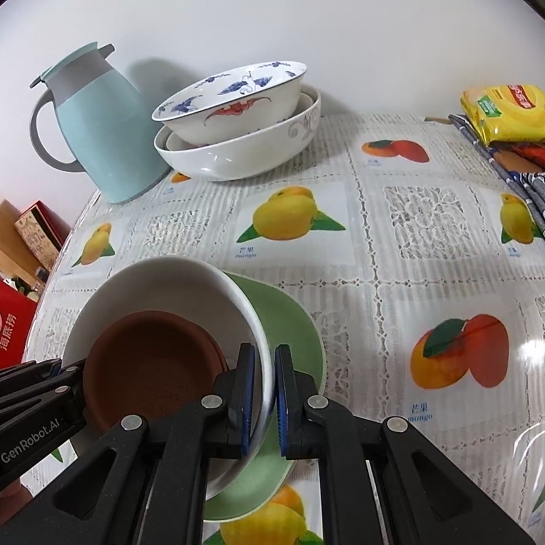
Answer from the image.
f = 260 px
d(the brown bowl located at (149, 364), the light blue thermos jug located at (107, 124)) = 0.29 m
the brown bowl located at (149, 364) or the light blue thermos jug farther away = The light blue thermos jug
